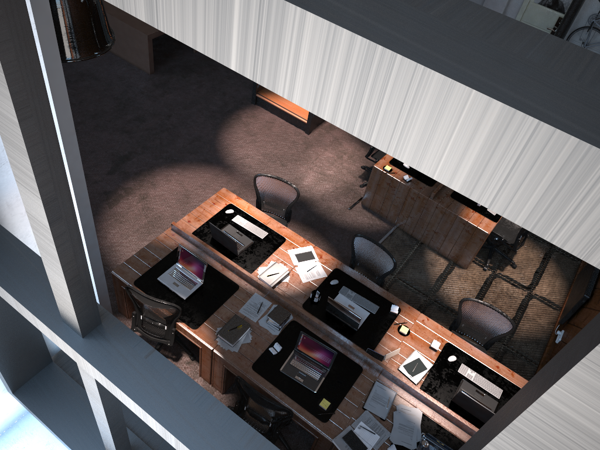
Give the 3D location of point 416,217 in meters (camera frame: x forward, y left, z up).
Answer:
(7.08, -1.58, 0.11)

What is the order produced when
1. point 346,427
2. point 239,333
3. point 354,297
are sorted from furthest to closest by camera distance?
point 354,297 → point 239,333 → point 346,427

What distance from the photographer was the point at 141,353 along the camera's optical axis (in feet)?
3.39

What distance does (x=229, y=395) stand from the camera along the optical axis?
534 cm

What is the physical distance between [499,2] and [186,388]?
11.7 meters

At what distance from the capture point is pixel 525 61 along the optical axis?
0.29m

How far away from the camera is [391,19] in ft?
0.98

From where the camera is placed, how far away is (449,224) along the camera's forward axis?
22.3ft

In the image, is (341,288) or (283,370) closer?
(283,370)

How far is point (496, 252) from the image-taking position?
23.8ft

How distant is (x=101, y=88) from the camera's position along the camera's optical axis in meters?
8.54

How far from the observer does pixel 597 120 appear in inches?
10.0

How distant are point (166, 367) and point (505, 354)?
236 inches

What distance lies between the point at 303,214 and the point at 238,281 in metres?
2.11

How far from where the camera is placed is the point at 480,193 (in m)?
0.29

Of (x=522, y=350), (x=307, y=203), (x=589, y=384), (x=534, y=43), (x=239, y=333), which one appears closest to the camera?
(x=534, y=43)

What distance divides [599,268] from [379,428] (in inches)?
185

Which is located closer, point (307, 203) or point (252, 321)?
point (252, 321)

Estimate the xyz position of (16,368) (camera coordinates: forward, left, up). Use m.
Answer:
(1.66, 0.91, -0.46)

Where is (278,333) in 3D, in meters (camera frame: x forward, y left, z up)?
(5.08, 0.21, -1.06)

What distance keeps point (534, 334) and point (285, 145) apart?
4478 millimetres

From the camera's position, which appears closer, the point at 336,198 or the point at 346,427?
the point at 346,427

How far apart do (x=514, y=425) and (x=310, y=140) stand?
816cm
